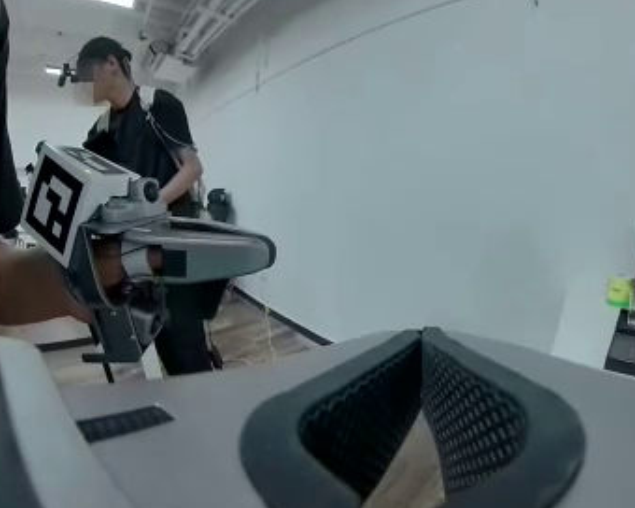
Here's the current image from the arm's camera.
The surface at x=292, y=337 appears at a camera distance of 233.3 centimeters.
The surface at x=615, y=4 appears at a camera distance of 37.4 centimeters.
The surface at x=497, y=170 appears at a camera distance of 94.7 centimeters.
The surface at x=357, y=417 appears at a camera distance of 8.5 centimeters.
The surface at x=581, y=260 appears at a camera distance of 75.0 centimeters.
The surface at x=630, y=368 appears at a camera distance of 34.7 centimeters.
